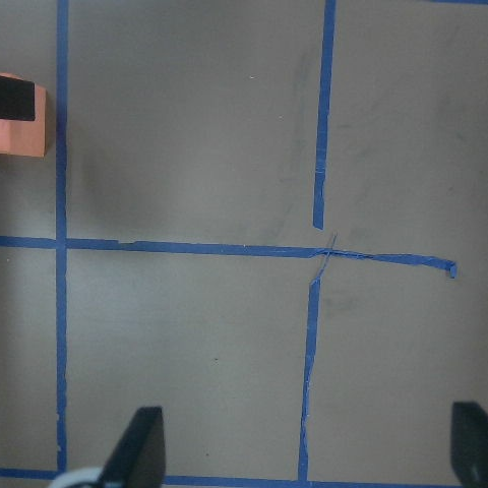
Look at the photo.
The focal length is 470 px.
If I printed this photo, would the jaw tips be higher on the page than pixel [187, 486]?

Yes.

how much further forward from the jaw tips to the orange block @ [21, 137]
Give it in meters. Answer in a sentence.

In the gripper's forward direction, the gap from the tips to the orange block @ [21, 137] measures 0.25 meters.

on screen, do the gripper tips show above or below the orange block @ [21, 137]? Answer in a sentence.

The gripper tips appear below the orange block @ [21, 137] in the image.

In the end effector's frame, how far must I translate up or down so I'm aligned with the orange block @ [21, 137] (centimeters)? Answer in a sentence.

The up/down move of the end effector in its own frame that lines it up with the orange block @ [21, 137] is 12 centimeters up.

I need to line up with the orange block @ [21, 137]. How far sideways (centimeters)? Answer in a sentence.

In the left-right direction, the orange block @ [21, 137] is displaced from the claw by 22 centimeters to the left.

